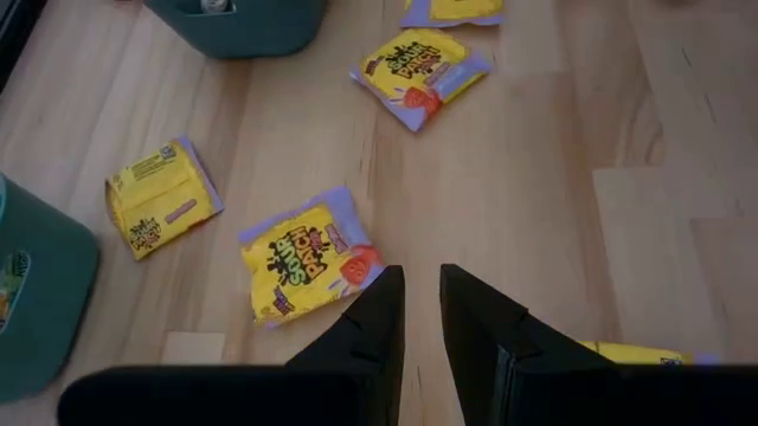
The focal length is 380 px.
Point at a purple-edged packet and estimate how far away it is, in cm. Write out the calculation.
Location: (309, 253)
Edge pixels: (251, 283), (363, 231)
Apparent size = sqrt((363 - 251)^2 + (283 - 231)^2) = 123 px
True size ≈ 7.7 cm
Depth = focal length * true size / apparent size = 380 * 7.7 / 123 = 23.8 cm
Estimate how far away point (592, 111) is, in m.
0.25
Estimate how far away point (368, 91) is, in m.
0.29
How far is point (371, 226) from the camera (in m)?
0.25
